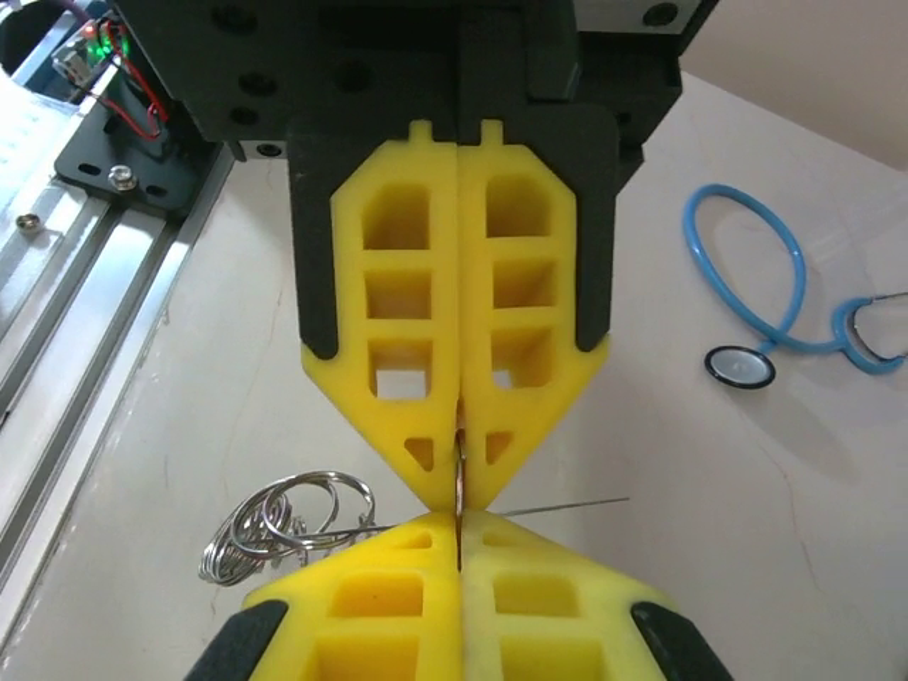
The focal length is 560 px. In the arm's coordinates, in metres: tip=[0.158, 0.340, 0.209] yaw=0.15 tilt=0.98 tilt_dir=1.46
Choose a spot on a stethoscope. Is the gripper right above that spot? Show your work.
Stethoscope: at (742, 368)
Where the gripper would land: (311, 587)
Error right in the image: about 0.276 m
Error up in the image: about 0.144 m
Image right, in the arm's axes = (cos(yaw), sin(yaw)) = (cos(0.15), sin(0.15)) = (0.989, 0.149)
Image up, in the arm's axes = (-sin(yaw), cos(yaw)) = (-0.149, 0.989)
Move = error right * image right + error up * image up = 0.276 * (0.989, 0.149) + 0.144 * (-0.149, 0.989) = (0.252, 0.184) m
Goal = tip + move = (0.158, 0.340) + (0.252, 0.184) = (0.410, 0.524) m
Length of the move = sqrt(0.252^2 + 0.184^2) = 0.312 m
Lined up (within 0.02 m)? 0.312 >= 0.02, so no
